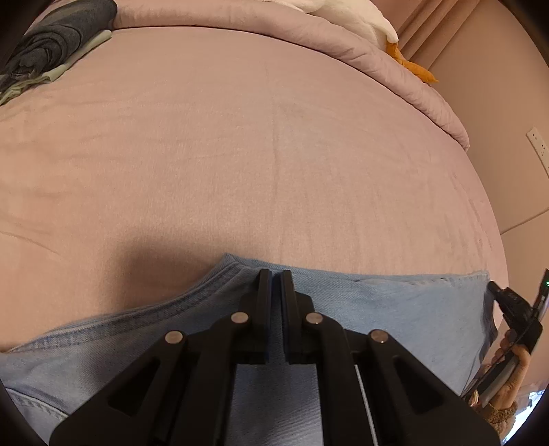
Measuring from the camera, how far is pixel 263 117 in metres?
0.18

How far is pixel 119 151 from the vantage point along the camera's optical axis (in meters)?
0.12

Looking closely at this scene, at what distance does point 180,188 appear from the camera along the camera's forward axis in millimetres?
123

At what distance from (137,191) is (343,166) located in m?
0.17

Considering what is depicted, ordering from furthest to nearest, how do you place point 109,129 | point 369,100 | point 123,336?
1. point 369,100
2. point 109,129
3. point 123,336

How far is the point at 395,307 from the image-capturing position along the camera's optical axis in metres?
0.14

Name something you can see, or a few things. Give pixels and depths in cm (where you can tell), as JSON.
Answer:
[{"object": "pink bed", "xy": [274, 154], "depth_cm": 16.2}, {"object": "dark folded garment", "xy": [51, 37]}]

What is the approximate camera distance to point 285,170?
0.16 m

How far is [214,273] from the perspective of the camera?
10.8cm

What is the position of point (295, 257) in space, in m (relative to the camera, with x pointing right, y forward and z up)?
(0.013, 0.131, -0.020)

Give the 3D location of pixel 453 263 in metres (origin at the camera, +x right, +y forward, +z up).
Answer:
(0.236, 0.200, -0.051)

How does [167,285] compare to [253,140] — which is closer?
[167,285]

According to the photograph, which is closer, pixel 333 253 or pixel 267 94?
pixel 333 253

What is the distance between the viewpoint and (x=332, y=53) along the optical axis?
350 millimetres

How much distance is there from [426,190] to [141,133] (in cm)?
33.7

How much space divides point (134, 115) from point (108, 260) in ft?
0.41

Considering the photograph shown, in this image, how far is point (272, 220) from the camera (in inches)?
5.38

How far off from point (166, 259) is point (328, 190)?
12.9 cm
